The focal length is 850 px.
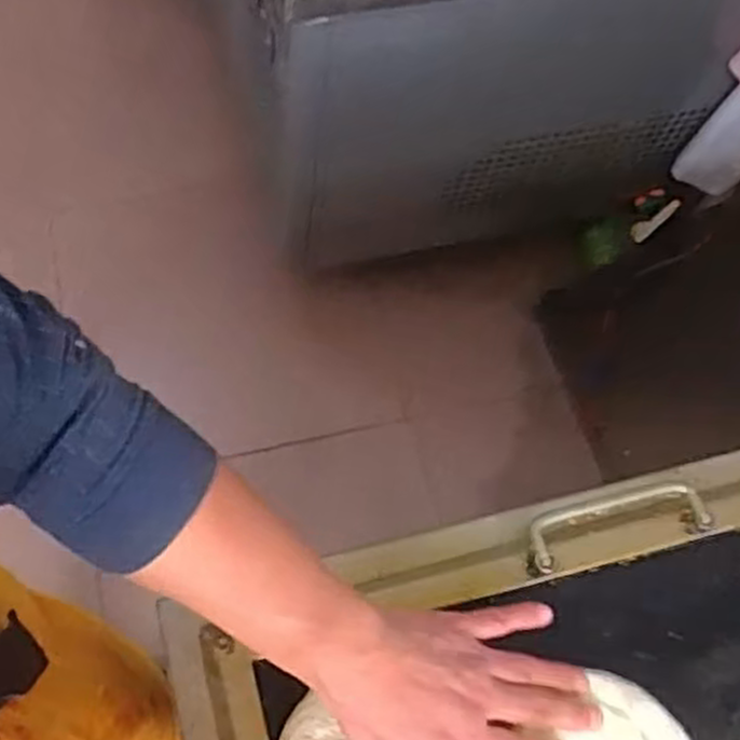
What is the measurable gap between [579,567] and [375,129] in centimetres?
101.3

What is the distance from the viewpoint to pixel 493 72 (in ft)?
4.157

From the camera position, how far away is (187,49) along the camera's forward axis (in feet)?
6.430

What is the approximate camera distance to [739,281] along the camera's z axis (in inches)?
59.65

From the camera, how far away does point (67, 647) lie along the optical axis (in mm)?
574

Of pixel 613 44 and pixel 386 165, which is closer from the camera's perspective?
pixel 613 44

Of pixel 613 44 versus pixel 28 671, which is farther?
pixel 613 44

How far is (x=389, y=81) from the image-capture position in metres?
1.354

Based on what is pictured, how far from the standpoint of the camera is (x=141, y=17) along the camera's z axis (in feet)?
6.744

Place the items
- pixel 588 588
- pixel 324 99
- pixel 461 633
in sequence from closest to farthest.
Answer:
pixel 461 633 < pixel 588 588 < pixel 324 99

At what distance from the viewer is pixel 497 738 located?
521 millimetres

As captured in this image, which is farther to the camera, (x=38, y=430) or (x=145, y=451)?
(x=145, y=451)

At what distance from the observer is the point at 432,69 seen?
1.294 metres

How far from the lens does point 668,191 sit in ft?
5.025

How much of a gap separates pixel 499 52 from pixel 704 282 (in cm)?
59.4

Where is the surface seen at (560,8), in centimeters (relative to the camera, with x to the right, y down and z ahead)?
(24.0, -46.5, 111.3)

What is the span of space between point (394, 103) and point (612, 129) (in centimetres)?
34.9

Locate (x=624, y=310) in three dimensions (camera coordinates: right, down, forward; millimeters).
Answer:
(463, -112, 1627)

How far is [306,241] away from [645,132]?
0.650 m

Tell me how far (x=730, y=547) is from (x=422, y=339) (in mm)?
1147

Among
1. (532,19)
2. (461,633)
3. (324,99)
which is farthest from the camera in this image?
(324,99)

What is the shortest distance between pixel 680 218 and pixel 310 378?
0.772 m

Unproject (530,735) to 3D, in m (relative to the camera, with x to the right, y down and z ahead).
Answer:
(0.096, 0.225, 0.540)
